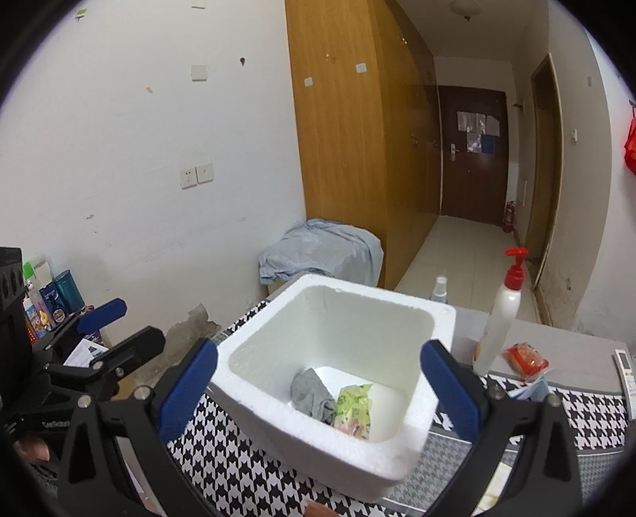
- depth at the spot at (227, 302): 1.28 m
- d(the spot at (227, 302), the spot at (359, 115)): 1.28 m
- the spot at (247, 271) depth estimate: 1.36 m
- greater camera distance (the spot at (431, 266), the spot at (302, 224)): The spot at (431, 266)
